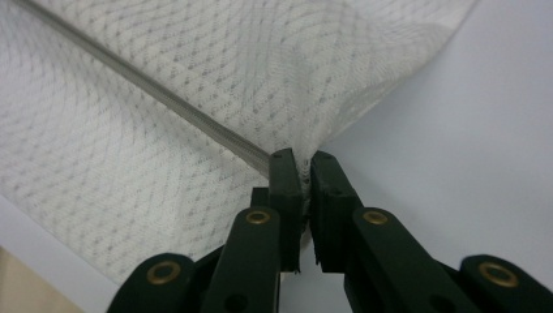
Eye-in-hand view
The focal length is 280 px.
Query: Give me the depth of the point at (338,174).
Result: 8.6 centimetres
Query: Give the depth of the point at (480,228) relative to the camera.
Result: 13.5 centimetres
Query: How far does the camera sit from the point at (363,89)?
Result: 11.0 centimetres
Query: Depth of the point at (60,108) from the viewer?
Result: 14.6 centimetres
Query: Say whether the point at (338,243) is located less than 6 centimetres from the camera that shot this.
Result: no
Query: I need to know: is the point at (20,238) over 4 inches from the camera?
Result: yes
